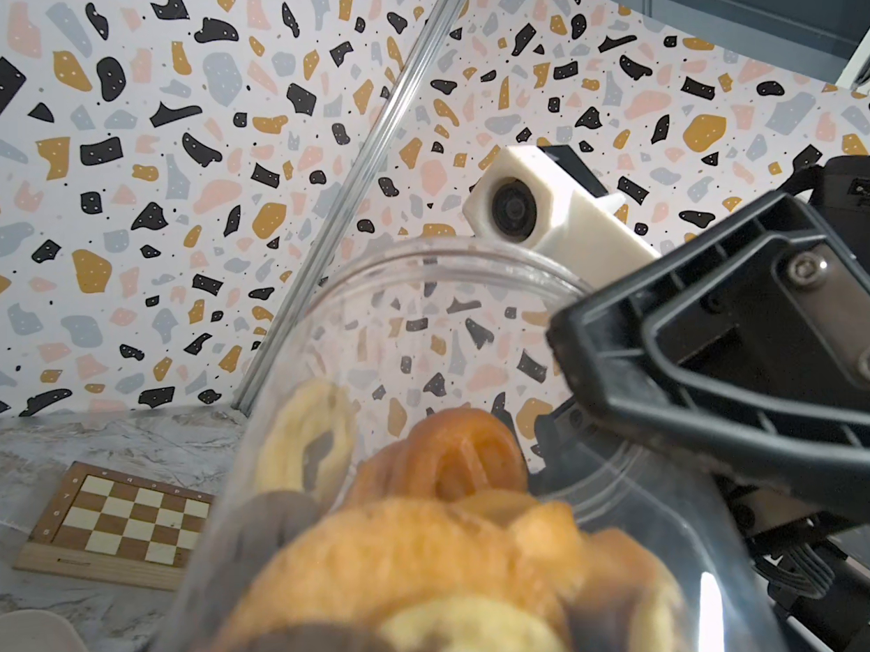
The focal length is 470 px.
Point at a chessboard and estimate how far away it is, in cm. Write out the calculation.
Location: (121, 525)
Edge pixels: (101, 580), (127, 474)
Size in pixels = √((127 - 101)² + (580 - 474)²) = 109 px
True size ≈ 11.5 cm
Distance = focal length · true size / size in pixels = 470 · 11.5 / 109 = 49.6 cm
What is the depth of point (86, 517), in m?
0.466
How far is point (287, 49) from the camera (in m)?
0.656
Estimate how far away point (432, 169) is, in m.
0.850
